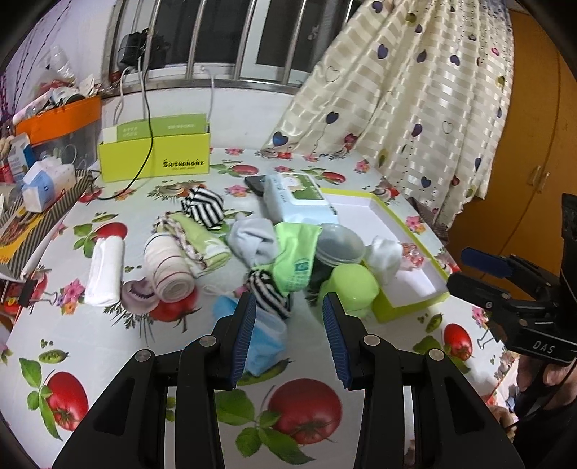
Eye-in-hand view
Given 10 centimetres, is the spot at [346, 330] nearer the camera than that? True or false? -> True
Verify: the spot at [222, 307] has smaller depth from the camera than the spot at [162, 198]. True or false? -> True
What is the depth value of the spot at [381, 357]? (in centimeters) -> 6.6 centimetres, roughly.
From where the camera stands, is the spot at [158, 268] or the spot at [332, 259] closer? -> I'd say the spot at [158, 268].
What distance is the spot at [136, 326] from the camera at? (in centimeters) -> Depth: 18.2 centimetres.
